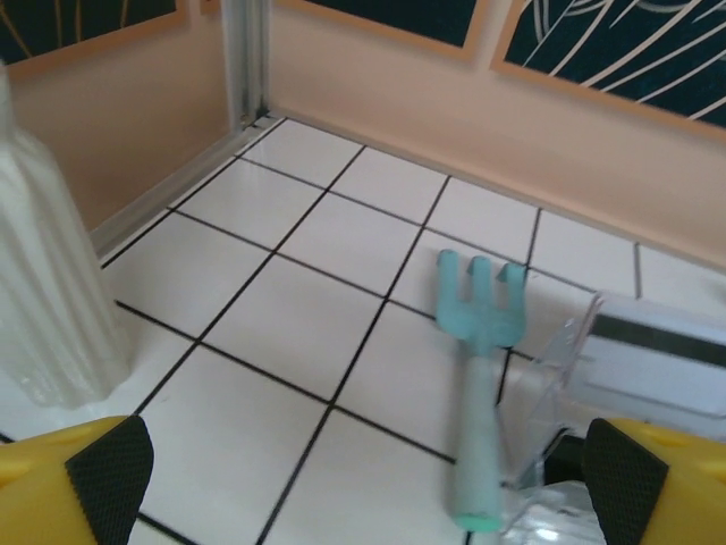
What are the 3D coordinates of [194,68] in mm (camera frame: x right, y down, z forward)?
(-171, -212, 458)

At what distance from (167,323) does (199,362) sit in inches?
1.59

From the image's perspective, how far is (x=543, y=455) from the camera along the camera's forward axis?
0.704ft

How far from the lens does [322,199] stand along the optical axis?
0.423 meters

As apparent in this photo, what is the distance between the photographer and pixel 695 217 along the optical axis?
44.5 cm

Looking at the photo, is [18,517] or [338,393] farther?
[338,393]

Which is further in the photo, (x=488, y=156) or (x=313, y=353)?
(x=488, y=156)

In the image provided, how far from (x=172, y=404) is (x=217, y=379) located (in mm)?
29

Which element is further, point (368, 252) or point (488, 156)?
point (488, 156)

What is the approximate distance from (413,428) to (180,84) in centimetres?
39.6

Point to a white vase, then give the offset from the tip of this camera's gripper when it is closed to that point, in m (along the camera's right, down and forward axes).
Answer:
(45, 285), offset (-0.135, -0.030, 0.095)

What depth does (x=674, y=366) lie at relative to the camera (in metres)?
0.215

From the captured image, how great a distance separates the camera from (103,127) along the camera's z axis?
1.240ft

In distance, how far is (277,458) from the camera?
0.835 ft

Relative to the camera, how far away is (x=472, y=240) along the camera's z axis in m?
0.413

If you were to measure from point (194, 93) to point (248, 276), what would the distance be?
246 mm

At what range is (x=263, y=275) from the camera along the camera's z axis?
1.138 feet

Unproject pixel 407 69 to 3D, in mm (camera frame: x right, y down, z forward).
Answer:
(50, -216, 471)

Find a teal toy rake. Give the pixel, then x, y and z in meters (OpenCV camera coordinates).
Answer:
[480,375], at (0.077, 0.065, 0.290)
